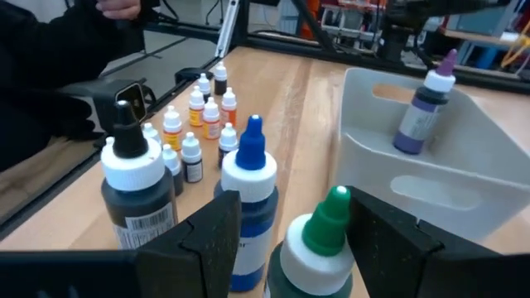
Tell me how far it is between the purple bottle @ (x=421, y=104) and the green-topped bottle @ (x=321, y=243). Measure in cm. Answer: Somewhere around 27.4 centimeters.
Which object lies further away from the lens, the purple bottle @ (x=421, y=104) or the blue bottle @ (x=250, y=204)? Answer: The purple bottle, I'd say.
